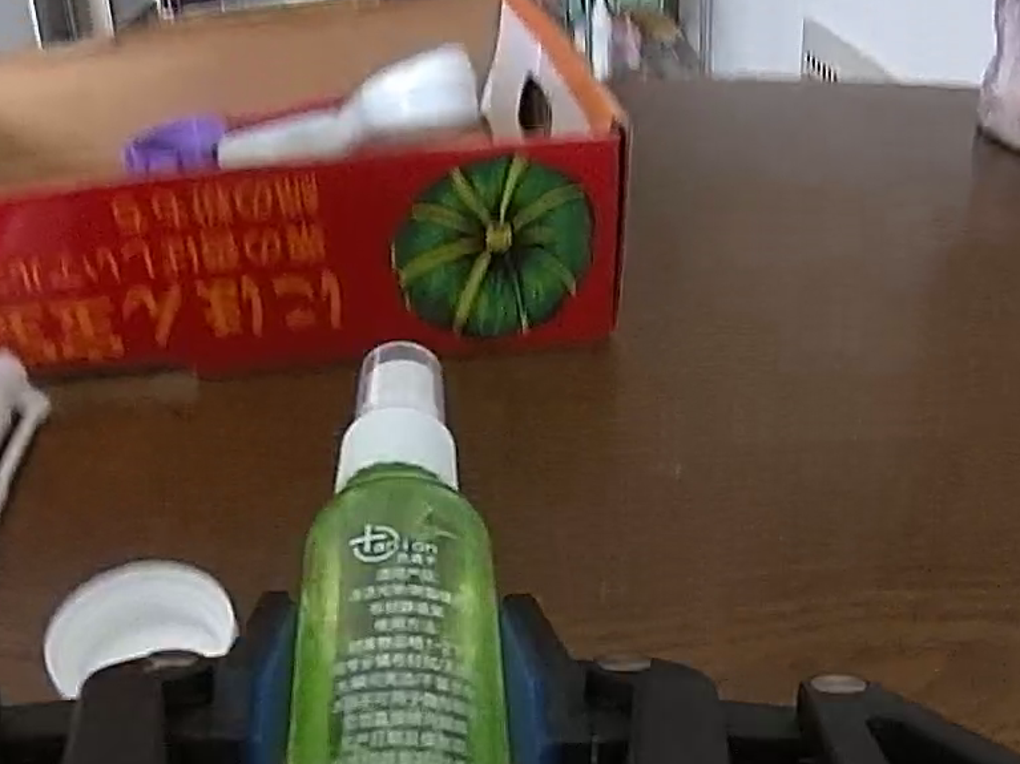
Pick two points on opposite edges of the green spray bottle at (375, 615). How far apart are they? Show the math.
Physical size: about 2.6 cm
Edges: (299, 615), (496, 615)
Size in the image = 496 - 299 = 197 px
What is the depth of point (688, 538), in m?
0.23
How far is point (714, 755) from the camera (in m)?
0.08
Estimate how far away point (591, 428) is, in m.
0.27
